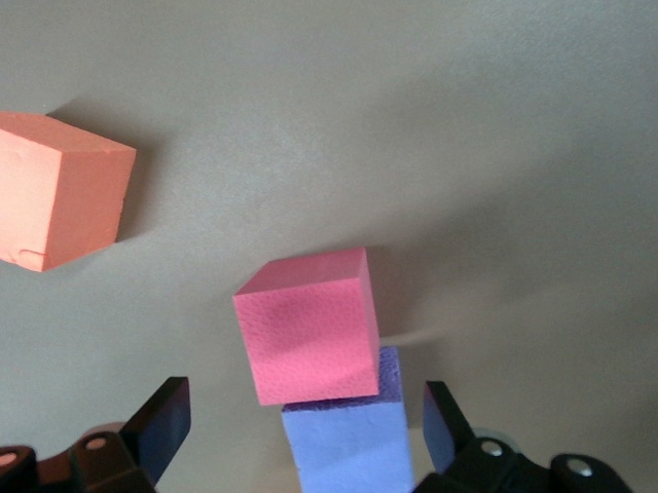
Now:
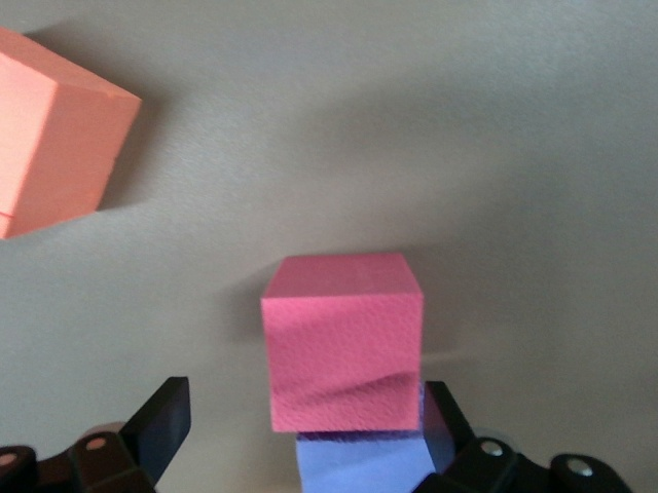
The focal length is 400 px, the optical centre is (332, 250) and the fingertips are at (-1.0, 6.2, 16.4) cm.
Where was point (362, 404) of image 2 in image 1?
[327, 375]
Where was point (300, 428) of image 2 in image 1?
[281, 401]
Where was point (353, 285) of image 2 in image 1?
[308, 277]
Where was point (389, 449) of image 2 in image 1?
[357, 414]
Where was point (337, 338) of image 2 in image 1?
[296, 322]
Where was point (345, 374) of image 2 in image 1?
[309, 351]
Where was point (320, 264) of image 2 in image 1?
[292, 264]
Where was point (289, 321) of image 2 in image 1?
[255, 312]
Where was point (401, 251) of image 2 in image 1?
[366, 246]
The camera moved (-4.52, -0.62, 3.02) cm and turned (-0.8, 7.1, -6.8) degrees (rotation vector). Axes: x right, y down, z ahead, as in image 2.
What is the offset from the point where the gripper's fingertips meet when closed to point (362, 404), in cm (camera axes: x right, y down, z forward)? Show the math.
In image 1: (327, 375)
Lens distortion: small
With the camera's turn undone = (327, 375) rotated by (0.8, -7.1, 6.8) degrees = (263, 366)
Disparity in x = 263 - 362 = -99 px
Pixels from centre = 263 - 332 = -69 px
Depth = (focal length * move right - pixels from centre * move ahead) / disparity = (400 * (-4.52) - (-69) * 3.02) / (-99) = (-1808 - (-208.38)) / (-99) = -1599.62 / (-99) = 16.2 cm
Right of the camera = (x - centre x) * depth / focal length = (362 - 332) * 16.2 / 400 = 1.2 cm
Down from the camera = (y - centre y) * depth / focal length = (404 - 250) * 16.2 / 400 = 6.2 cm
From the fingertips = (right, down, depth) - fingertips = (1.2, 6.2, 16.2) - (-1.0, 6.2, 16.4) = (2.2, 0.0, -0.2) cm
If I closed now, would that point be between the fingertips? maybe
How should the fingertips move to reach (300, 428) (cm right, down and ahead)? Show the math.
In image 1: (281, 401)
Lens distortion: small
With the camera's turn undone = (281, 401) rotated by (0.8, -7.1, 6.8) degrees = (212, 388)
Disparity in x = 212 - 300 = -88 px
Pixels from centre = 212 - 332 = -120 px
Depth = (focal length * move right - pixels from centre * move ahead) / disparity = (400 * (-4.52) - (-120) * 3.02) / (-88) = (-1808 - (-362.4)) / (-88) = -1445.6 / (-88) = 16.4 cm
Right of the camera = (x - centre x) * depth / focal length = (300 - 332) * 16.4 / 400 = -1.3 cm
Down from the camera = (y - centre y) * depth / focal length = (428 - 250) * 16.4 / 400 = 7.3 cm
From the fingertips = (right, down, depth) - fingertips = (-1.3, 7.3, 16.4) - (-1.0, 6.2, 16.4) = (-0.3, 1.1, 0.0) cm
If I closed now, would that point be between the fingertips? maybe
